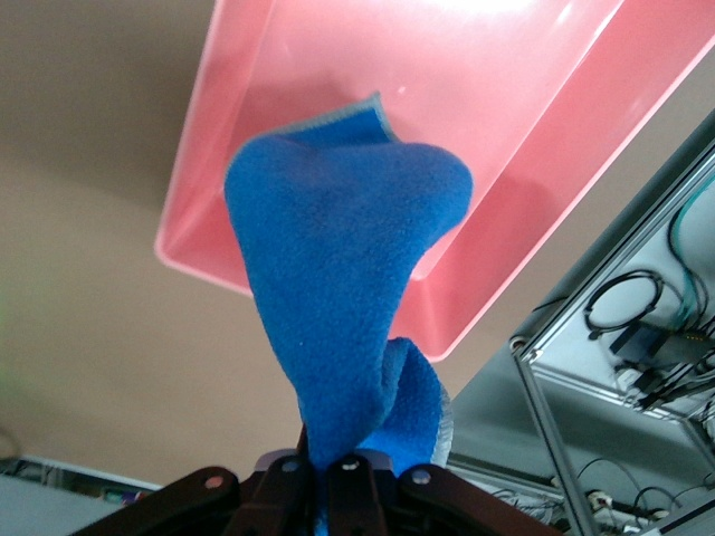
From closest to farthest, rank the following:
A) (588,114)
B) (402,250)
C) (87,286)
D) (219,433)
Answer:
1. (402,250)
2. (588,114)
3. (87,286)
4. (219,433)

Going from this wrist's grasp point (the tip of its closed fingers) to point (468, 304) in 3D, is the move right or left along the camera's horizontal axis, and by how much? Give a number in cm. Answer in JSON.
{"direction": "right", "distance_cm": 9.9}

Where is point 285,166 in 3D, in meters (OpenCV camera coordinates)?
(-0.035, -0.048, 0.201)

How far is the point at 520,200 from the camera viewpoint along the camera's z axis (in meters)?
0.337

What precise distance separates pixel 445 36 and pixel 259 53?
13.8cm

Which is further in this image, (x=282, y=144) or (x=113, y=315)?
(x=113, y=315)

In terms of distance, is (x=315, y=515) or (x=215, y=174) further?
(x=215, y=174)

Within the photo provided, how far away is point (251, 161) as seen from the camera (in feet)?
0.679

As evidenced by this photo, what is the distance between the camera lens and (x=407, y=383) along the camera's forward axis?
164mm

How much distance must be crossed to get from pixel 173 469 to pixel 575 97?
2.287ft

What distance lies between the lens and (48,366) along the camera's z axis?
0.522 m

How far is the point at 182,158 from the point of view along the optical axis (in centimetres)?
26.7

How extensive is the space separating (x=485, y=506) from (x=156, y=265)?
1.357 feet

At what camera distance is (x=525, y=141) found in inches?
13.93

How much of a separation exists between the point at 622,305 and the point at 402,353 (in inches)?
54.84

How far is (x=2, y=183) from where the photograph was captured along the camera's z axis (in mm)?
385

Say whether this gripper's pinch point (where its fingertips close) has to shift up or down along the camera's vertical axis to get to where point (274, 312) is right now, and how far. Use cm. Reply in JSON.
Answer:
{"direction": "up", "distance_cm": 4.6}

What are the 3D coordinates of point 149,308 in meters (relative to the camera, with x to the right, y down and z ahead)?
(-0.229, 0.042, 0.467)

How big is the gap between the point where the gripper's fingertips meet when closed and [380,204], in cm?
8.8

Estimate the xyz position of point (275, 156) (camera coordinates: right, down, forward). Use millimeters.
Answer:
(-41, -55, 211)

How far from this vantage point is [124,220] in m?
0.405

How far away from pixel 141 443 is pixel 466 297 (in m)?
0.523

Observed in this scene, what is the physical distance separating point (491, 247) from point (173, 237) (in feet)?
0.810

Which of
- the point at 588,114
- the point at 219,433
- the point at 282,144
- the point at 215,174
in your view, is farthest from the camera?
the point at 219,433

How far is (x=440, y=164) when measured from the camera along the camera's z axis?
0.206 m

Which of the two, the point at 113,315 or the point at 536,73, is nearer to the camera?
the point at 536,73

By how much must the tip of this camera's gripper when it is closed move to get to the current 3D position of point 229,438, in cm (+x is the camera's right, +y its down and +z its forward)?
(-17.1, 17.4, 43.3)
